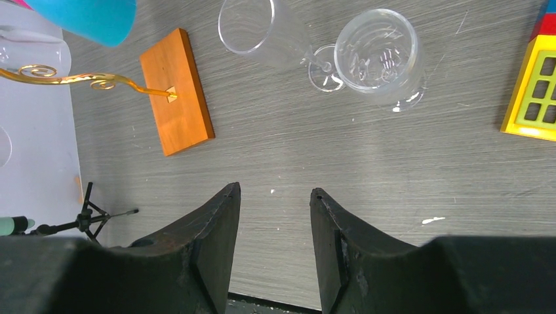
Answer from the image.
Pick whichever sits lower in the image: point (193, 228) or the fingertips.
point (193, 228)

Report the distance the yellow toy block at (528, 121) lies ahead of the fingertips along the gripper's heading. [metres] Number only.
0.124

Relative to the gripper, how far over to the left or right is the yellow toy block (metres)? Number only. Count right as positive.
0.249

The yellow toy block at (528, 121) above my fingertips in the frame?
yes

